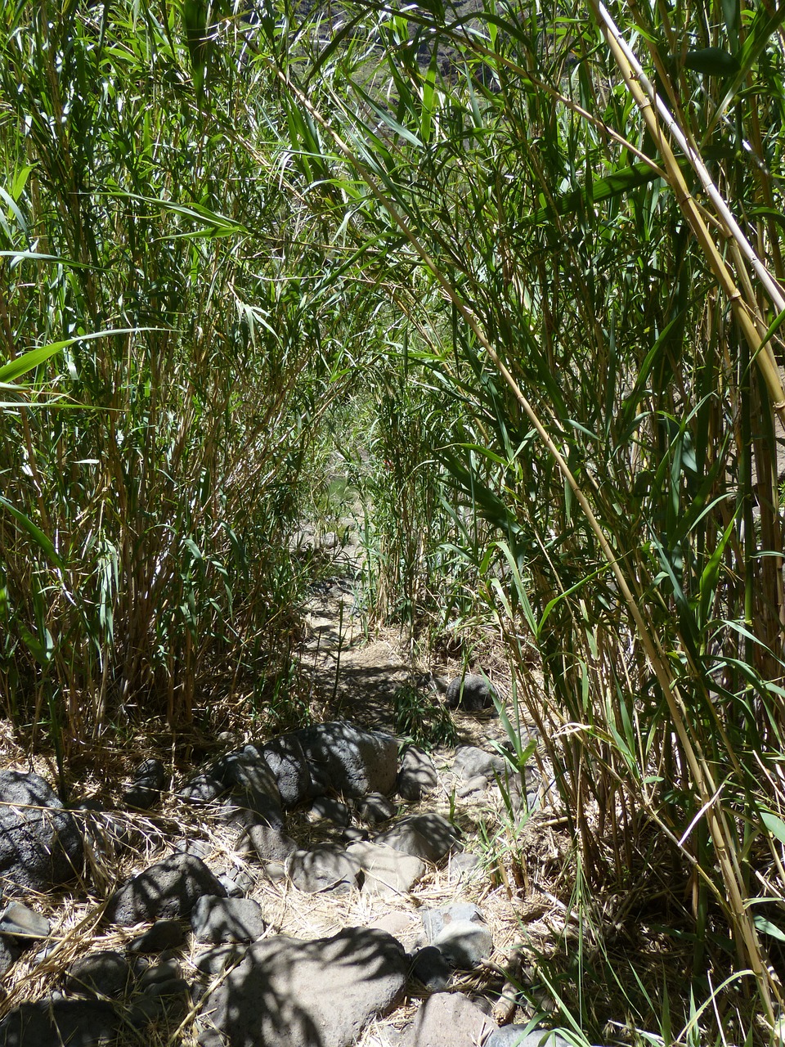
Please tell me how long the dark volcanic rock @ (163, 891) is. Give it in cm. around 29 cm
